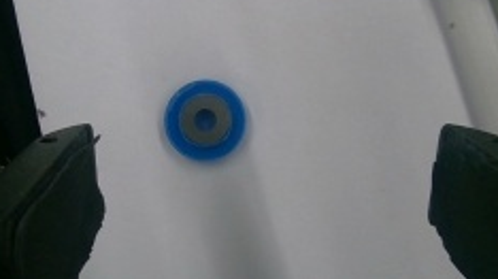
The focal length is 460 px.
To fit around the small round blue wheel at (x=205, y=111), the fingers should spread 2.8 cm.
